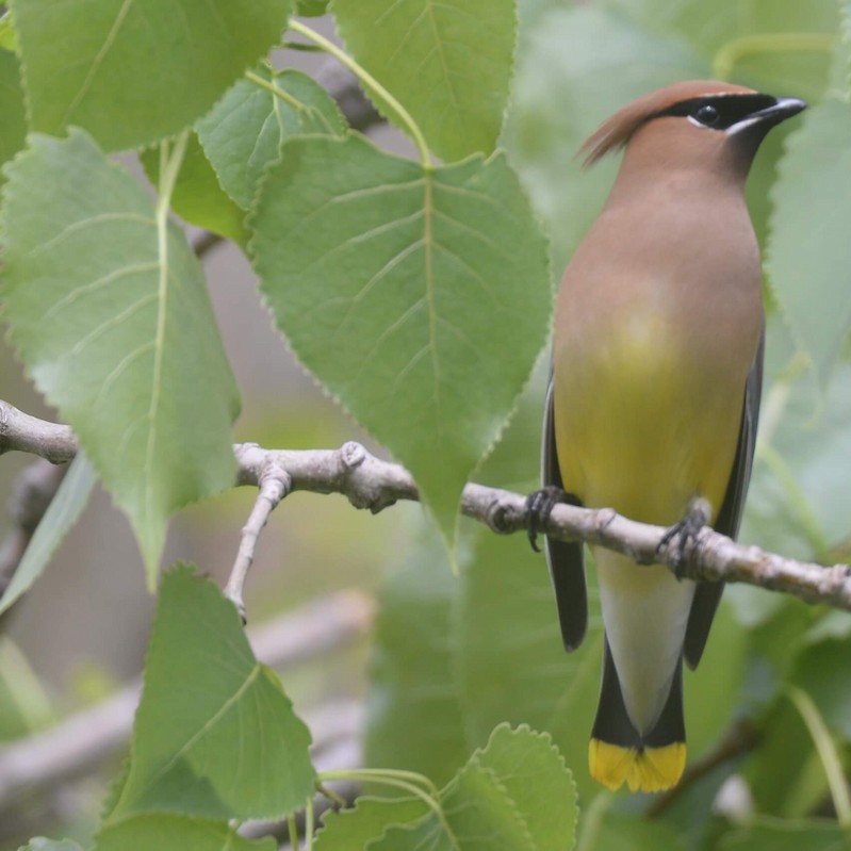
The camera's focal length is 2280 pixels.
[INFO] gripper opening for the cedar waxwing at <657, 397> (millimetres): 49
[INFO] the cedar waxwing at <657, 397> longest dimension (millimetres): 168
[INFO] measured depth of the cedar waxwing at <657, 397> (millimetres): 528
